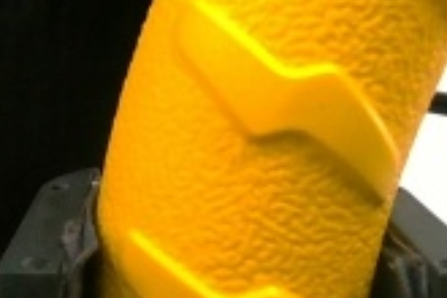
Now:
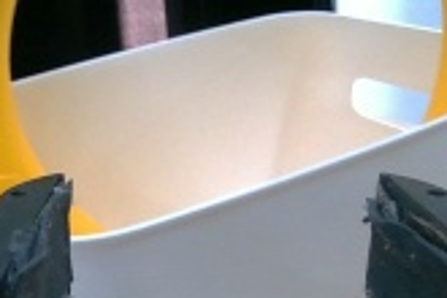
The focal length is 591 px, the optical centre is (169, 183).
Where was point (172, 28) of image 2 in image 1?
hidden
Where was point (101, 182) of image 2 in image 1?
out of view
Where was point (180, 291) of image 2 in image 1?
out of view
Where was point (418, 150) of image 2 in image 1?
out of view
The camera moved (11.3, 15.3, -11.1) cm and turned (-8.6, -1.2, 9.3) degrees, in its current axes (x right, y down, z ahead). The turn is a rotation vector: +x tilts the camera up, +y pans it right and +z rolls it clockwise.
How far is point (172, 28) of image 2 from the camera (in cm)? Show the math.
Same point in image 1: hidden, so can't triangulate
Depth by eye ≈ 161.7 cm
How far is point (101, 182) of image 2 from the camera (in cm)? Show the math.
Same point in image 1: out of view, so can't triangulate
Depth by eye ≈ 35.8 cm
